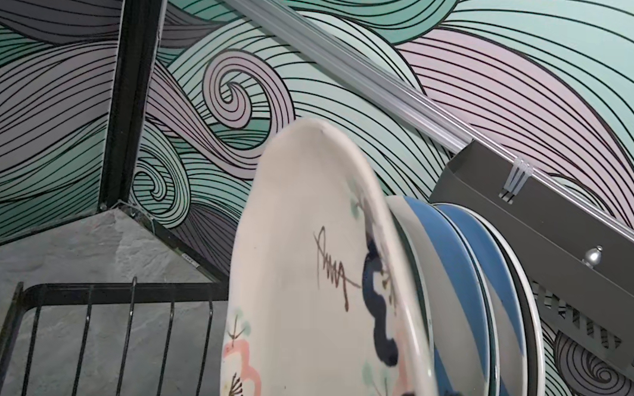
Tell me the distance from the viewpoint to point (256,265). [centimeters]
21.1 cm
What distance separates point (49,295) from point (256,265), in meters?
0.171 m
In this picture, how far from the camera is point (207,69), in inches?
25.2 in
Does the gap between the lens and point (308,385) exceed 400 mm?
no
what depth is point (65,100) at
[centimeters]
66.2 cm
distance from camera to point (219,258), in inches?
29.1 in
